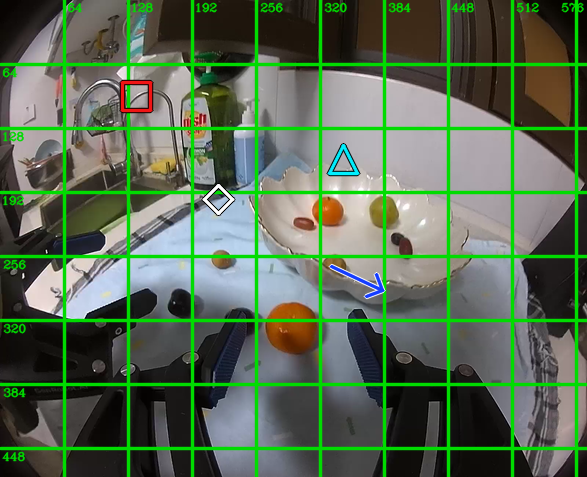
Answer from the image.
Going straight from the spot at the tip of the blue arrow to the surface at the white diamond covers 32.5 centimeters.
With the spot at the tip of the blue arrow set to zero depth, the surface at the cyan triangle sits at 23.2 centimeters.
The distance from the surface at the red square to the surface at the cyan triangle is 48.0 centimeters.
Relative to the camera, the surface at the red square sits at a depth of 31.1 centimeters.
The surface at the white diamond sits 38.2 centimeters from the camera.
